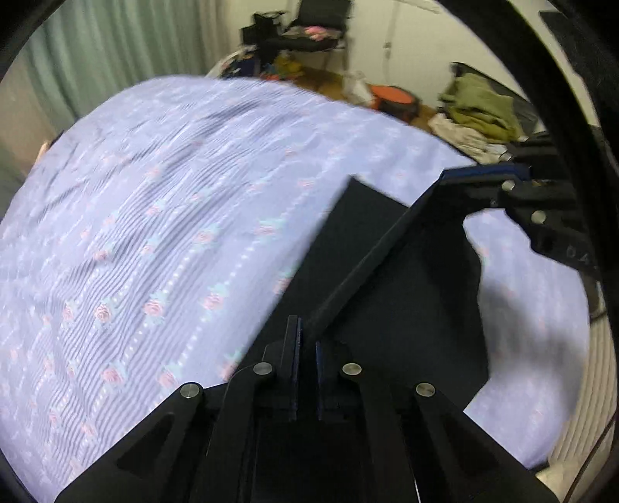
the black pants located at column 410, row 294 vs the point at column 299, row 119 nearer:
the black pants located at column 410, row 294
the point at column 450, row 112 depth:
104 centimetres
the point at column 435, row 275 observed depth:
22 centimetres
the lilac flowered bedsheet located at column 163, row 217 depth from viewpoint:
23 centimetres
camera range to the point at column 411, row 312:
21 centimetres
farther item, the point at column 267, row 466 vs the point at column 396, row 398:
the point at column 267, row 466
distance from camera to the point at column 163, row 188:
26 centimetres
